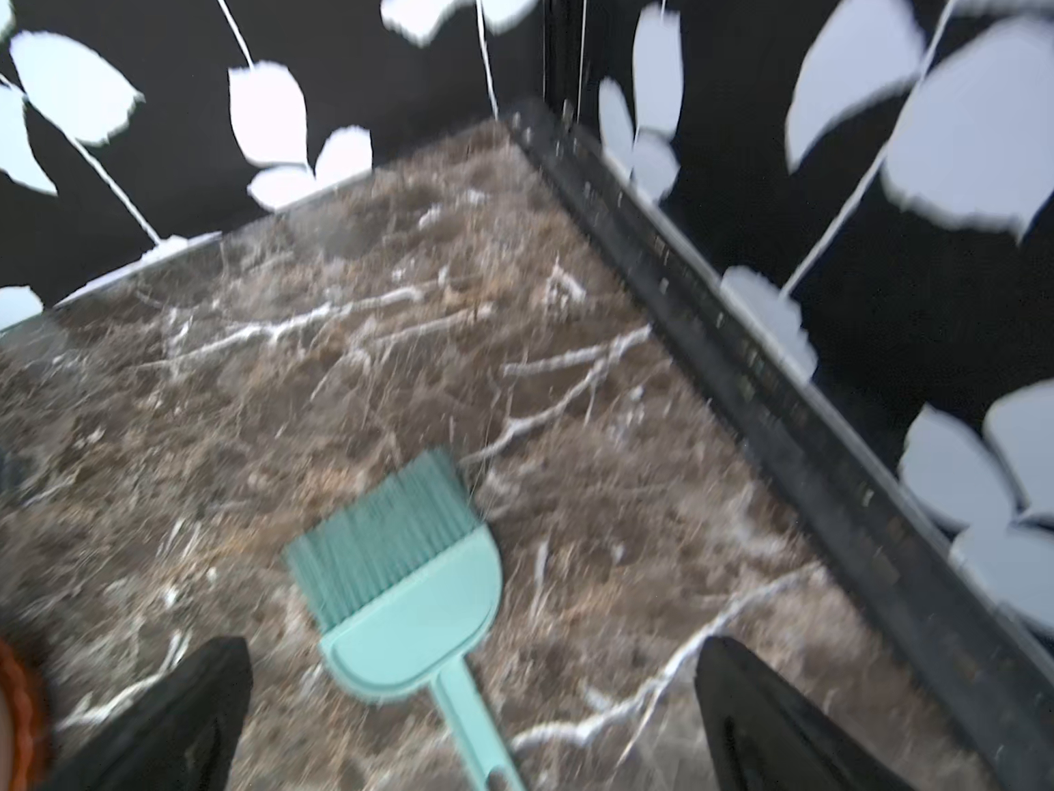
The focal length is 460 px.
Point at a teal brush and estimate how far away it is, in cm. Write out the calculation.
Position in the image: (397, 567)
Edges: (334, 675), (496, 613)
Apparent span = sqrt((496 - 334)**2 + (675 - 613)**2) = 173 px
Actual span ~ 10.4 cm
Depth = focal length * actual span / apparent span = 460 * 10.4 / 173 = 27.7 cm
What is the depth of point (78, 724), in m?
0.29
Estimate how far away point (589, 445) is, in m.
0.32
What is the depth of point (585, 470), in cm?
31.2
